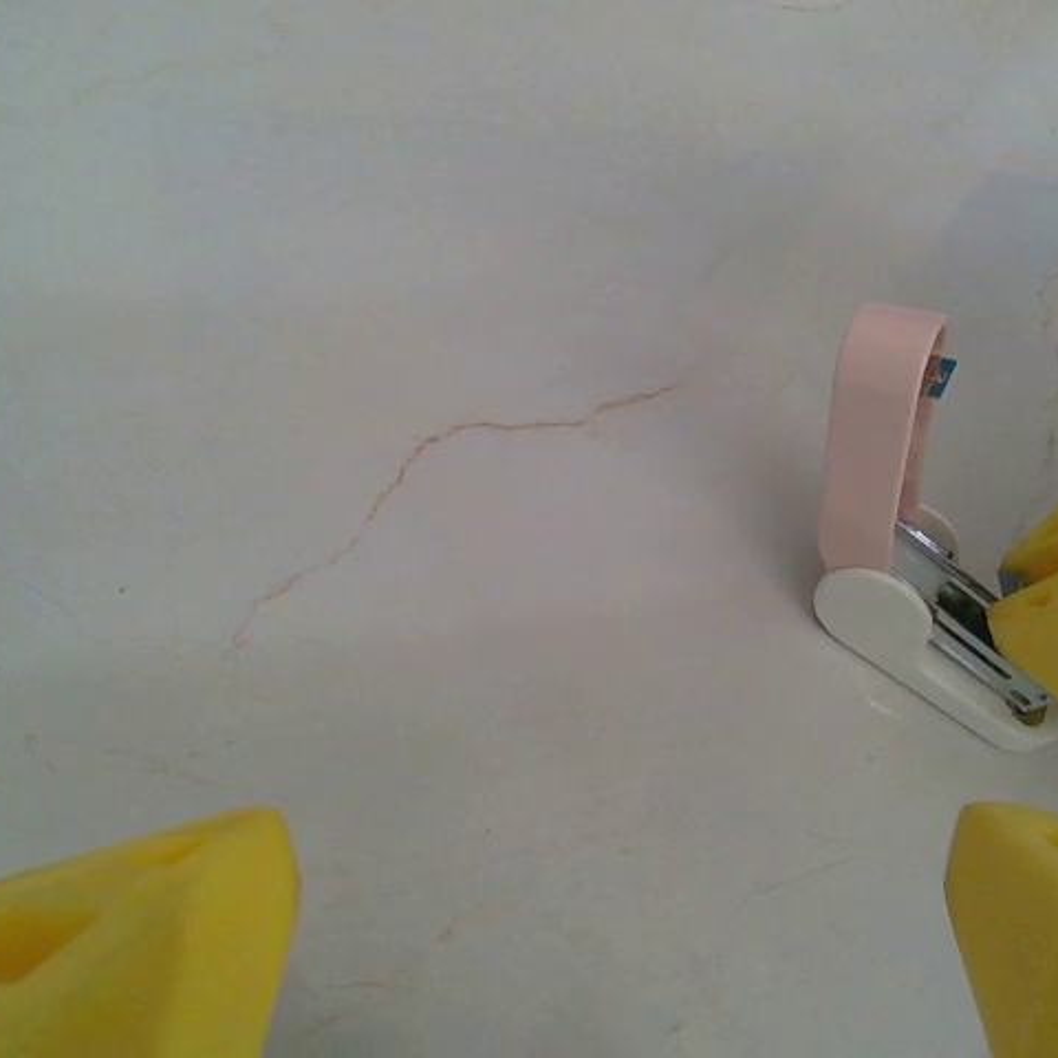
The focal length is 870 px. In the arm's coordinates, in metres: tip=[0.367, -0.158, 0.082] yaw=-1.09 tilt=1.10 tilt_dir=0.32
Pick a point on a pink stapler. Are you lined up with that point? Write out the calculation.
Pink stapler: at (898, 600)
Where the gripper would land if lowered vertically: (504, 958)
Error right in the picture ≈ 0.075 m
Error up in the picture ≈ 0.069 m
Picture right, in the arm's axes = (cos(yaw), sin(yaw)) = (cos(-1.09), sin(-1.09)) = (0.462, -0.887)
Picture up, in the arm's axes = (-sin(yaw), cos(yaw)) = (0.887, 0.462)
Move = error right × picture right + error up × picture up = 0.075 × (0.462, -0.887) + 0.069 × (0.887, 0.462) = (0.096, -0.035) m
Goal = tip + move = (0.367, -0.158) + (0.096, -0.035) = (0.463, -0.193) m
Length of the move = √(0.096² + (-0.035)²) = 0.102 m
Lined up (within 0.02 m)? 0.102 ≥ 0.02, so no
